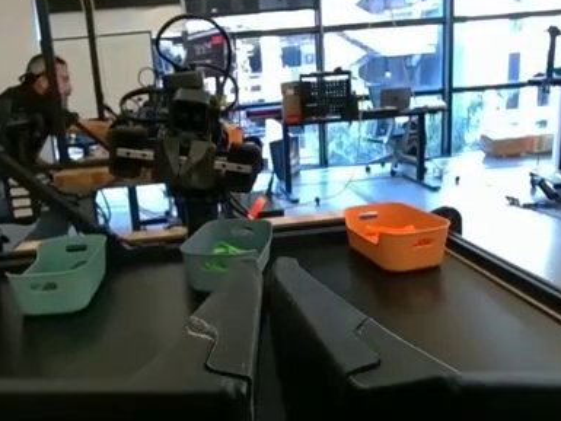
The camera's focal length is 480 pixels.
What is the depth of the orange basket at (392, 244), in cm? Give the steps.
Physical size ≈ 13.6 cm
Edge pixels: (348, 237), (446, 237)
Size in the image = 446 - 348 = 98 px
Depth = focal length * physical size / size in the image = 480 * 13.6 / 98 = 66.6 cm
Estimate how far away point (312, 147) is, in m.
4.738
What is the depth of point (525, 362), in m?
0.421
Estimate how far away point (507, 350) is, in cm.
44.1
